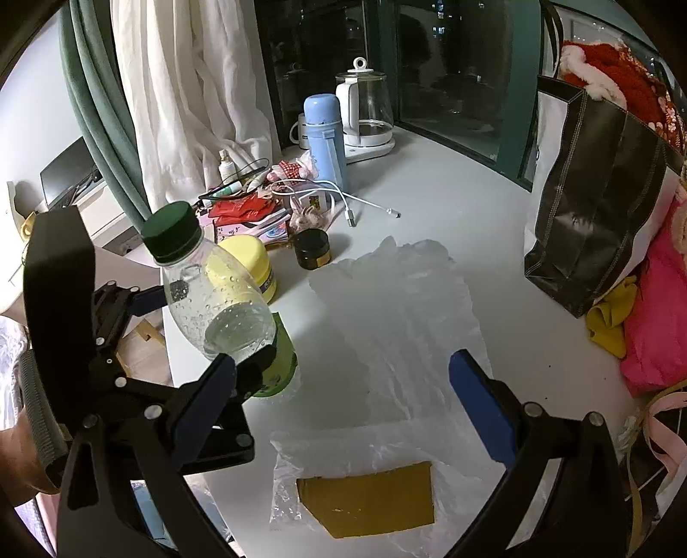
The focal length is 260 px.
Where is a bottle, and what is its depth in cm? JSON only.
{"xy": [219, 300], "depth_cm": 13.5}
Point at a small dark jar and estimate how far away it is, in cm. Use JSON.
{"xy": [313, 249], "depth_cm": 36.1}
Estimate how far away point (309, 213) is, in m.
0.431
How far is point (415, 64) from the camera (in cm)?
57.2
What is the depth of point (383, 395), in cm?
24.9
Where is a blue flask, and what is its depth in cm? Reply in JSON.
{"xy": [324, 137], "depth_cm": 38.8}
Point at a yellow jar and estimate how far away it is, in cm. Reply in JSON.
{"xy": [253, 262], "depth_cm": 29.5}
